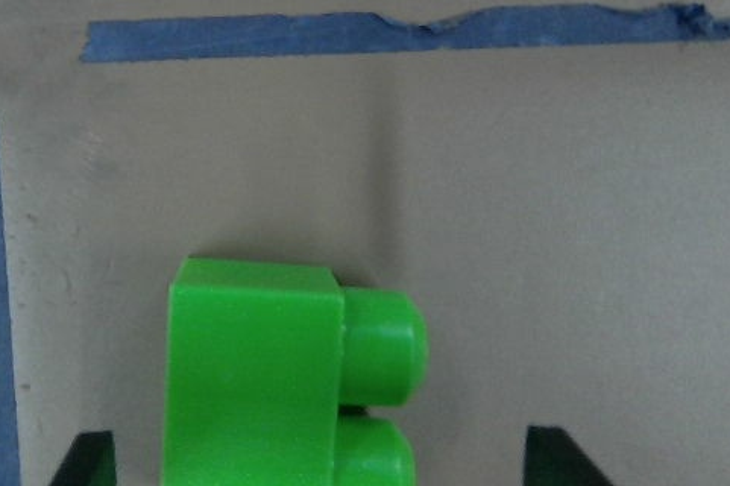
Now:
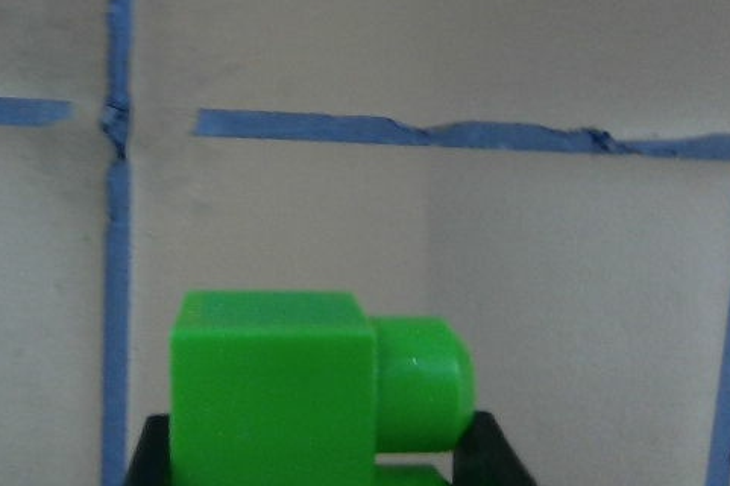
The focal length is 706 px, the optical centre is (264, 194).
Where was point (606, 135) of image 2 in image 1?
[699, 12]
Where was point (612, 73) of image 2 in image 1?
out of view
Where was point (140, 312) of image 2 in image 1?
[27, 333]
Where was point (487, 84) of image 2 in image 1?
out of view
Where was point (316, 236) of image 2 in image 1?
[279, 199]
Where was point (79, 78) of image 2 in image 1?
out of view
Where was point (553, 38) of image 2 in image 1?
out of view
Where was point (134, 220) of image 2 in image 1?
[6, 197]
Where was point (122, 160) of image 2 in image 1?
out of view
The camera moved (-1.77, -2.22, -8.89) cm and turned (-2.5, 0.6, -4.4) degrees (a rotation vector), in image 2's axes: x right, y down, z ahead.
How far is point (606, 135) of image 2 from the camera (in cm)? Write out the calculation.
Same point in image 1: (699, 12)
Lens distortion: small
With the camera's turn undone = (699, 12) rotated by (2.5, -0.6, 4.4) degrees = (708, 14)
Disparity in y = 14 - 135 = -121 px
Pixels from centre = 14 - 194 = -180 px
Depth = (focal length × move down - pixels from centre × move ahead) / disparity = (706 × (-2.22) - (-180) × (-8.89)) / (-121) = (-1567.32 - 1600.2) / (-121) = -3167.52 / (-121) = 26.2 cm
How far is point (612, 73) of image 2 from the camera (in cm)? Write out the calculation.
Same point in image 1: out of view, so can't triangulate
Estimated depth ≈ 26.1 cm
